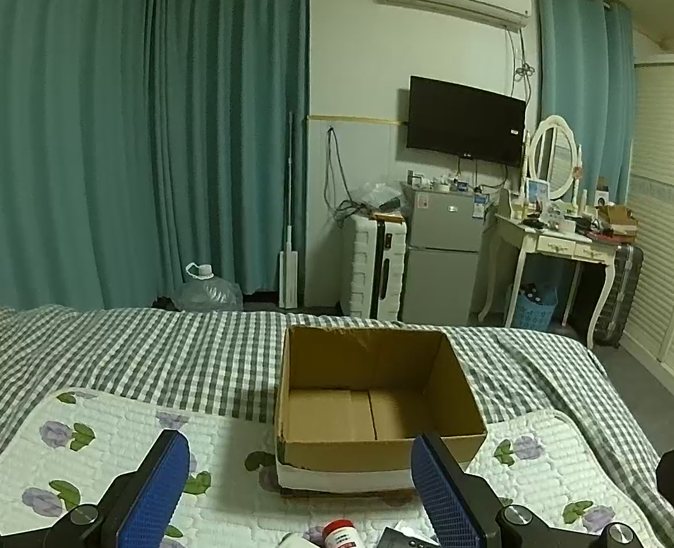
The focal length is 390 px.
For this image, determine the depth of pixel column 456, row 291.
roughly 6.8 ft
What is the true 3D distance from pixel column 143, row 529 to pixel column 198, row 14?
roughly 8.3 ft
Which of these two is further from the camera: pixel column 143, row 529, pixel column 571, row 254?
pixel column 571, row 254
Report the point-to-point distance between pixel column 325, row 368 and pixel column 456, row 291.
roughly 5.5 ft
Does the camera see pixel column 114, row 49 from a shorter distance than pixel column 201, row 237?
yep
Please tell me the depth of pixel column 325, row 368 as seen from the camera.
roughly 1.7 ft
